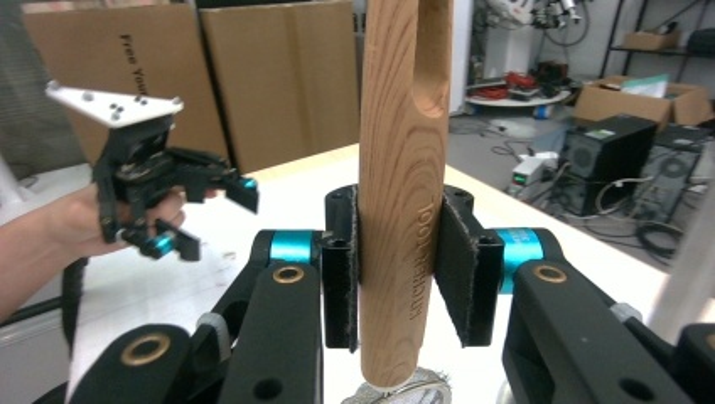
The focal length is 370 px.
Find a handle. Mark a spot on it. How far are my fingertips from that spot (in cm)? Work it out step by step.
Where the fingertips would meet: at (386, 222), depth ≈ 11.2 cm
Handle: at (400, 169), depth ≈ 8.6 cm
Forward = object depth - fingertip depth = 8.6 - 11.2 = -2.6 cm
Right of the fingertips ≈ 0.1 cm
Down from the fingertips ≈ -1.4 cm
Distance = √(forward² + right² + down²) = √((-2.6)² + 0.1² + (-1.4)²) = 3.0 cm
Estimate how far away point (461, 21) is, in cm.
229.4
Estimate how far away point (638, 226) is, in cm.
152.4
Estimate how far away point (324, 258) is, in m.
0.078
